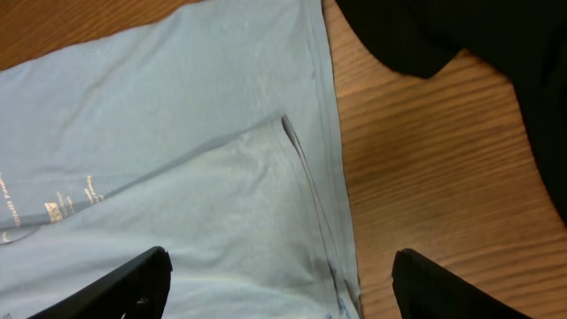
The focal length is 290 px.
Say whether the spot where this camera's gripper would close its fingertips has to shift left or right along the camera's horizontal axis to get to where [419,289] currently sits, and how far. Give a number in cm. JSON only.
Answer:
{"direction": "right", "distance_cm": 3.8}

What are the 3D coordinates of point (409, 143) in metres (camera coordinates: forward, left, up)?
(0.231, -0.104, 0.012)

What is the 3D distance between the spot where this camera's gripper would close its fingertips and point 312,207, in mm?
167

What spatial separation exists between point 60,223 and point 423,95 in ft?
1.300

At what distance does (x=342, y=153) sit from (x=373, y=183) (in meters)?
0.037

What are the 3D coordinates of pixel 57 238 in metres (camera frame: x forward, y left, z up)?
(0.331, 0.260, -0.094)

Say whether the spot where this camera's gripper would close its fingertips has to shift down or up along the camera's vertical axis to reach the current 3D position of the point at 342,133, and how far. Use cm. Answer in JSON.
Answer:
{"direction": "up", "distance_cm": 5.6}

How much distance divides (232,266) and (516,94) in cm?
28.2

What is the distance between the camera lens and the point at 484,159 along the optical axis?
222 mm

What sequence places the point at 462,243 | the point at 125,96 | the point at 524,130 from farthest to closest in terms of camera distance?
the point at 125,96 → the point at 462,243 → the point at 524,130

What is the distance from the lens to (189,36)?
0.250 m

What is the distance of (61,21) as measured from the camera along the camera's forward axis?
0.894 feet

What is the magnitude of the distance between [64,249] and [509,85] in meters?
0.466

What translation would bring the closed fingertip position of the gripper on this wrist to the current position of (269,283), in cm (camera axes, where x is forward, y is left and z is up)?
(19.0, 1.1, -9.0)

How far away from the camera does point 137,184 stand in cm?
29.2

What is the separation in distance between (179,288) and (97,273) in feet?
0.345

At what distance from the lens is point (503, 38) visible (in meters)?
0.197

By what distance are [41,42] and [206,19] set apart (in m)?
0.178

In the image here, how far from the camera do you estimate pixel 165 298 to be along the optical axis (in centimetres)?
9.2

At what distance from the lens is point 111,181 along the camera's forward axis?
29.9 centimetres

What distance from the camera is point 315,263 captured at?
0.270 meters

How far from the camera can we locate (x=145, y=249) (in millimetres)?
308

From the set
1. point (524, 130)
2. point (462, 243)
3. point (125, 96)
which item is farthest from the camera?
point (125, 96)

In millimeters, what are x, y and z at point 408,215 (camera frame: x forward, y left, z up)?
(243, -108, -49)

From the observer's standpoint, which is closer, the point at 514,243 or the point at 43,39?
the point at 514,243

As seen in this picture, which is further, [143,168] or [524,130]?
[143,168]

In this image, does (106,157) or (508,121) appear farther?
(106,157)
